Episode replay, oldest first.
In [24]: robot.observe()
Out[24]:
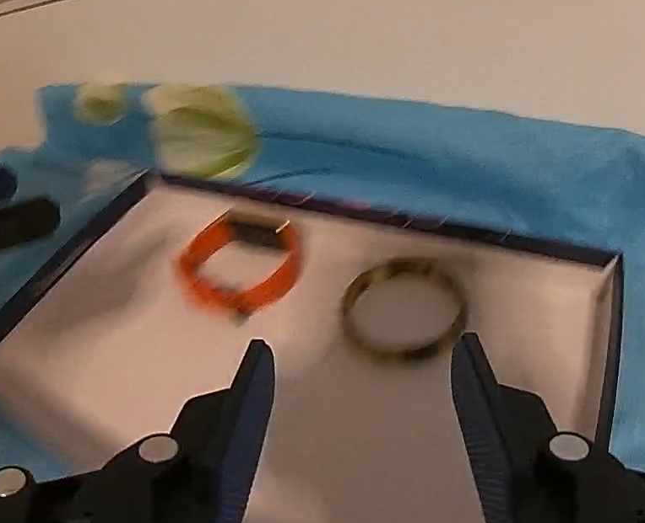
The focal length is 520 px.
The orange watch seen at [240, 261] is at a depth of 295 millimetres.
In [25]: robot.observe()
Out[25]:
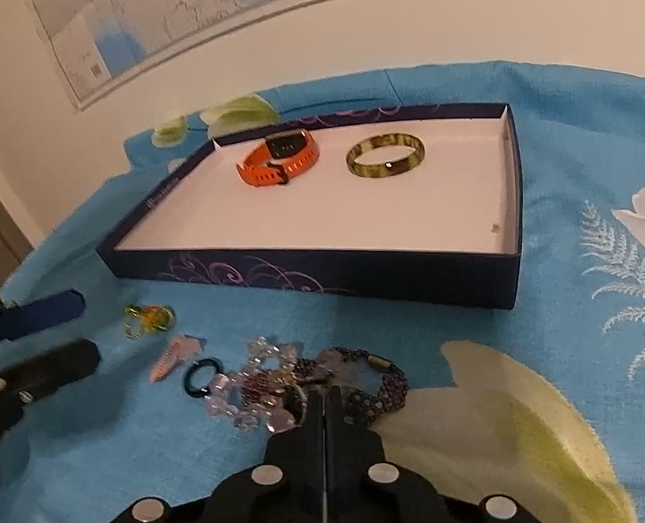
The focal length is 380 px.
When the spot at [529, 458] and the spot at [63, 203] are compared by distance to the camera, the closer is the spot at [529, 458].
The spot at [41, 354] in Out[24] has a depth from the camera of 265 millimetres.
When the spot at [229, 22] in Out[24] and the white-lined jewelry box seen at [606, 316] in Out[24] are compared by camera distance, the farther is the spot at [229, 22] in Out[24].
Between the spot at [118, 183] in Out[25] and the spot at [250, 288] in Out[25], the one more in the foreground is the spot at [250, 288] in Out[25].
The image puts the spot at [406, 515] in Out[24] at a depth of 178 millimetres.
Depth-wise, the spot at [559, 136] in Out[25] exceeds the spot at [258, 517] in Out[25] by 190 millimetres.
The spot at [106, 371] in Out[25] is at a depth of 201 millimetres.
